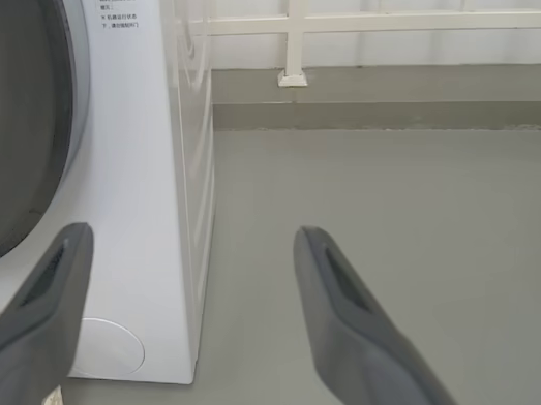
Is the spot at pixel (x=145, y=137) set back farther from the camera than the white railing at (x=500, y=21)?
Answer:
Nope.
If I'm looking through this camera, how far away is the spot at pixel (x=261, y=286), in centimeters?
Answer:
78.2 centimeters.
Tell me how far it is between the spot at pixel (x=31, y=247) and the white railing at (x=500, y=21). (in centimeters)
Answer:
113.8 centimeters.
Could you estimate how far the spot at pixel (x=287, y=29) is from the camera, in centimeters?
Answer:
119.9 centimeters.
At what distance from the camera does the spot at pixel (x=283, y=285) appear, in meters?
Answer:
0.784 meters.
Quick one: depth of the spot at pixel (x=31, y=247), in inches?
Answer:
19.0 inches.
